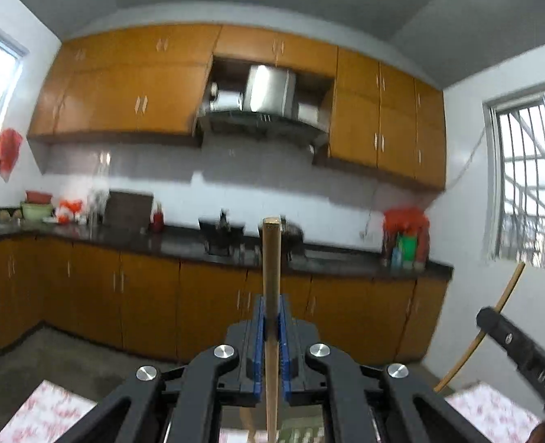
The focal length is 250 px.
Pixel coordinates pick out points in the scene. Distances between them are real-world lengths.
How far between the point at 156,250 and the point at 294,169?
1193 mm

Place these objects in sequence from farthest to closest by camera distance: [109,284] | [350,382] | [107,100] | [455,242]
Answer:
[455,242] > [107,100] > [109,284] > [350,382]

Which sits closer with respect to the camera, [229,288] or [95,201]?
[229,288]

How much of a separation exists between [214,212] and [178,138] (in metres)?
0.61

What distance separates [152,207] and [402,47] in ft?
8.32

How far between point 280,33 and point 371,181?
1436 mm

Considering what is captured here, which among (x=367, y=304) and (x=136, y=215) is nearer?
(x=367, y=304)

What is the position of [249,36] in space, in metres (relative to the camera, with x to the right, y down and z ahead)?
(-0.167, -1.364, 1.484)

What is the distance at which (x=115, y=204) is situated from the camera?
1.69m

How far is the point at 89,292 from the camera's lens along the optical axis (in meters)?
1.20

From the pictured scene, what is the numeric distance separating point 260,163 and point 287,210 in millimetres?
418

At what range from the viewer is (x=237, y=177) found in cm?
188.1

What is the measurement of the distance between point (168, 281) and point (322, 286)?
875 mm

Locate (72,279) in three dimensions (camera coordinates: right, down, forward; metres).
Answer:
(-1.262, 0.337, 1.182)

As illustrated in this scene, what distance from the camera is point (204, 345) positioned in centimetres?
131.9

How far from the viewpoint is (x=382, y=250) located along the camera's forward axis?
197.3 centimetres

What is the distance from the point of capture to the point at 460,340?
1.29 metres

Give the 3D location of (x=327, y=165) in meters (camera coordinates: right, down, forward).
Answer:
(0.420, -0.433, 1.855)

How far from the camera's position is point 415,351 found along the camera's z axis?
5.060ft

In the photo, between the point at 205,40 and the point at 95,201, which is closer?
the point at 205,40

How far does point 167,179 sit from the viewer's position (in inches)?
71.12

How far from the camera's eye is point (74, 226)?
143.9 centimetres

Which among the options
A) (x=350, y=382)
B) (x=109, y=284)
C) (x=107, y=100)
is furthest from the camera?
(x=107, y=100)
